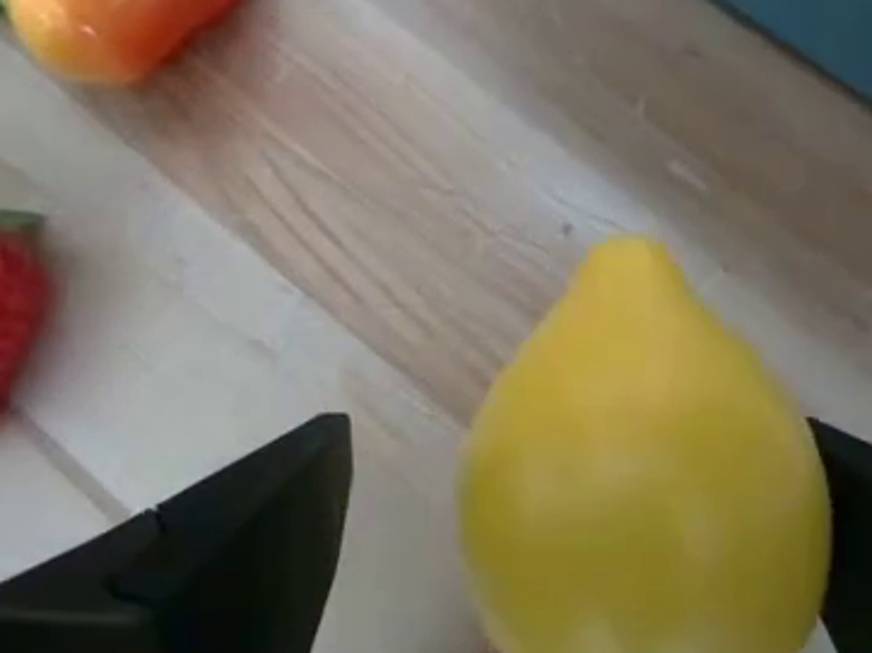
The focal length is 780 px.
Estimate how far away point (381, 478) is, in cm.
12.0
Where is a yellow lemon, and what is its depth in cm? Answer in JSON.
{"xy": [644, 492], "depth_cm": 7.7}
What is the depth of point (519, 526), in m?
0.082
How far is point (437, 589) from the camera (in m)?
0.117
